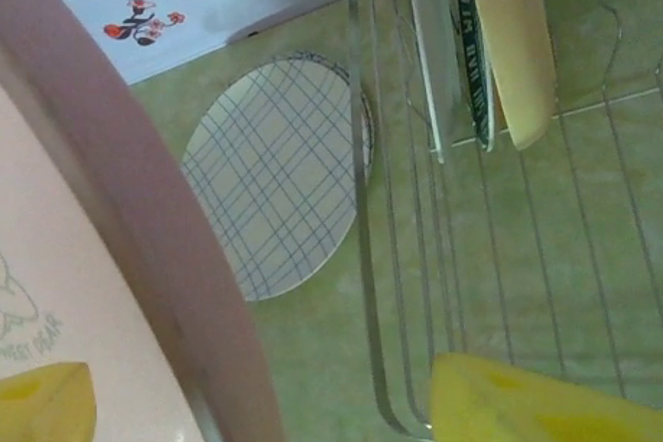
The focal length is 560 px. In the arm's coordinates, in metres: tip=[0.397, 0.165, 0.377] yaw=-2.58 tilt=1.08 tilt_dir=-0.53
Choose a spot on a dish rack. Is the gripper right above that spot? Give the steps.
Dish rack: at (553, 257)
Where the gripper would land: (657, 419)
Offset right in the image ≈ -0.031 m
Offset up in the image ≈ 0.106 m
Image right, in the arm's axes = (cos(yaw), sin(yaw)) = (cos(-2.58), sin(-2.58)) = (-0.846, -0.533)
Image up, in the arm's axes = (-sin(yaw), cos(yaw)) = (0.533, -0.846)
Move = offset right * image right + offset up * image up = -0.031 * (-0.846, -0.533) + 0.106 * (0.533, -0.846) = (0.083, -0.073) m
Target = tip + move = (0.397, 0.165) + (0.083, -0.073) = (0.480, 0.092) m
Length of the move = sqrt(0.083^2 + (-0.073)^2) = 0.111 m
Lined up (within 0.02 m)? 0.111 >= 0.02, so no
